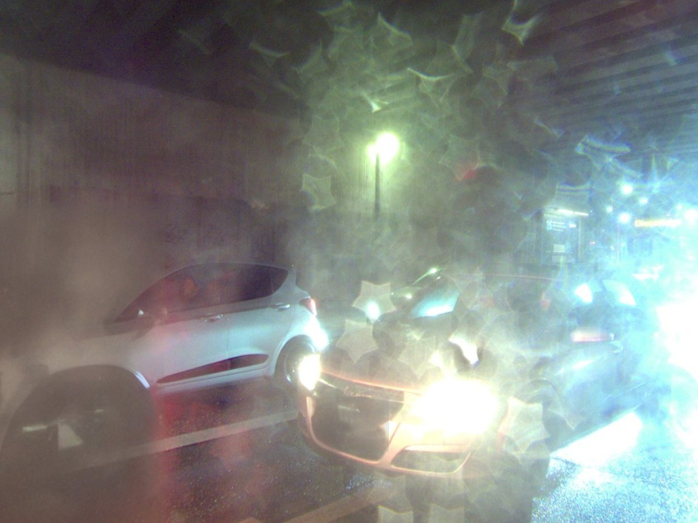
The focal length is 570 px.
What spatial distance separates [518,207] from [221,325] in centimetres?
1906

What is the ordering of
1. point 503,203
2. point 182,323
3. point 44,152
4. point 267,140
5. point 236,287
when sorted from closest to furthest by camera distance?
point 182,323
point 236,287
point 44,152
point 267,140
point 503,203

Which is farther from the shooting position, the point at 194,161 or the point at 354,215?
the point at 354,215

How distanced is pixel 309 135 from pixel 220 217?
3504 mm

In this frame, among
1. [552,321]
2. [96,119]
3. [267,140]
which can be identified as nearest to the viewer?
[552,321]

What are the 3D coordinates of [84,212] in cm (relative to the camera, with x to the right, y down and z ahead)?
(-512, -91, 1059)

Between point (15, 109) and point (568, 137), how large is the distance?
16671mm

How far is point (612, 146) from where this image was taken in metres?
20.6

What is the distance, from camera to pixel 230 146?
13.1m

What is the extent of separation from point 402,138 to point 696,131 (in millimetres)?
9038

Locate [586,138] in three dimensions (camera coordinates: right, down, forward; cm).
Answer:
(771, -387, 1902)

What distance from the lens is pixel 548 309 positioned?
438cm

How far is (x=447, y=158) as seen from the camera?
1923cm

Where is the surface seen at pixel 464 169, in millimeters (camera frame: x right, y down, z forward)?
(4011, -3094, 20061)

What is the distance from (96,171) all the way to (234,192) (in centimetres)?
327

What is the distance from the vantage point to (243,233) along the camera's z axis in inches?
524

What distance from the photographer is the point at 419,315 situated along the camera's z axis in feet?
16.8

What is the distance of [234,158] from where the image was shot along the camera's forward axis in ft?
42.9

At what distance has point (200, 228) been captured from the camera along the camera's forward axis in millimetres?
12390

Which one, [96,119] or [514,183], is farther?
[514,183]

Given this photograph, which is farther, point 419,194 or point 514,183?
point 514,183

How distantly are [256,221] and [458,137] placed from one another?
8.52 meters

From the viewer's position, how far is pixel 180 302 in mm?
5507
